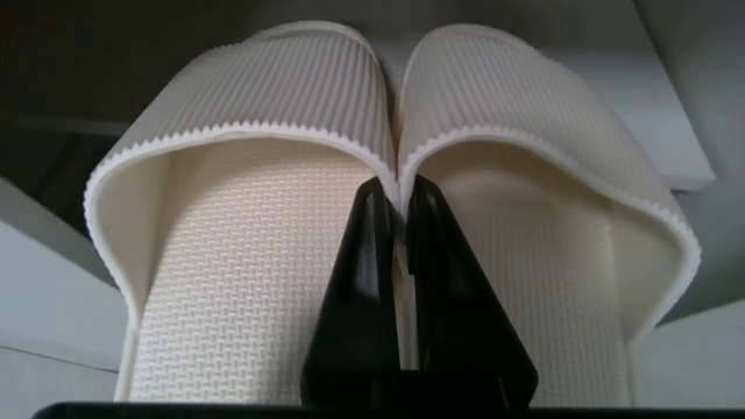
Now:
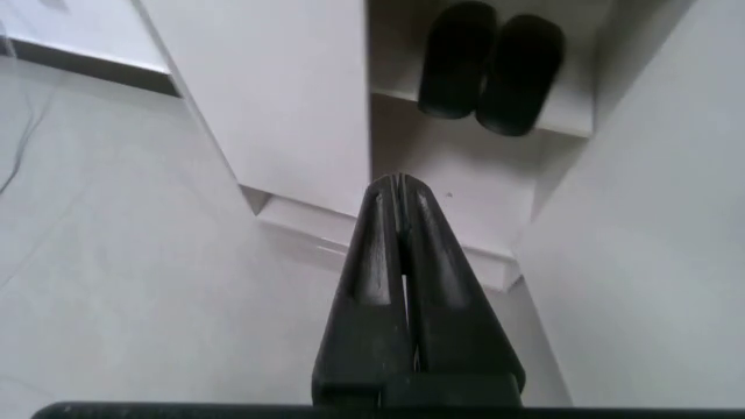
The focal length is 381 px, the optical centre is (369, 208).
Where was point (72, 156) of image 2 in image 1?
out of view
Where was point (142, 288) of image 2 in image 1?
out of view
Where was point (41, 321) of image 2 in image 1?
out of view
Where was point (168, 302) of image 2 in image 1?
out of view
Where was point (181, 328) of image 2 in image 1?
out of view
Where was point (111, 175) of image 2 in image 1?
out of view
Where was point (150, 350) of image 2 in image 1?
out of view
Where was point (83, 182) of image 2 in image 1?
out of view
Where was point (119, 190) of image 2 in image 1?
out of view
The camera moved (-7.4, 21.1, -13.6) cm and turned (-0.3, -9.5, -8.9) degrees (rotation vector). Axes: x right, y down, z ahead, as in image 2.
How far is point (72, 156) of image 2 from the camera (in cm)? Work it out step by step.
In image 1: out of view, so can't triangulate
Depth ≈ 106.4 cm
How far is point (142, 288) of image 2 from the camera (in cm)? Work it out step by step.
In image 1: out of view, so can't triangulate
Depth ≈ 83.1 cm
